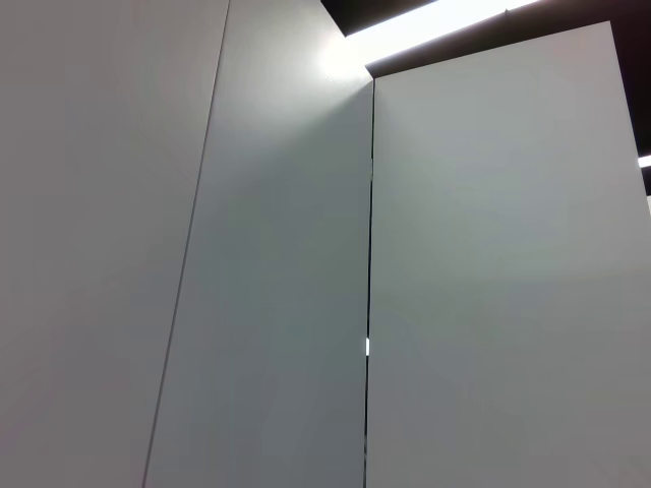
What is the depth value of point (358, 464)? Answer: 84.7 centimetres
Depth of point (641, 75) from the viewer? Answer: 277.8 centimetres
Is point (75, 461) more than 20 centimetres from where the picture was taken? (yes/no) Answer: yes
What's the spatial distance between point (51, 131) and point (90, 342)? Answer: 16.1 centimetres
